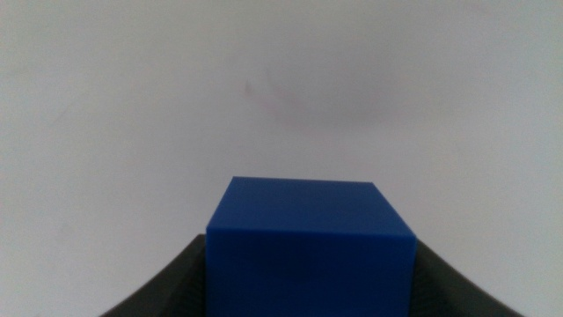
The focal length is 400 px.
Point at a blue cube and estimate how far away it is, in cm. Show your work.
Pixel: (311, 240)
Edges: (206, 246), (415, 246)
Apparent size = 415 − 206 = 209 px
Physical size ≈ 5.7 cm
Depth = focal length × physical size / apparent size = 400 × 5.7 / 209 = 10.9 cm
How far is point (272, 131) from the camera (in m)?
0.23
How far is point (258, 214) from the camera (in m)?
0.13
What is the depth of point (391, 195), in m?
0.23
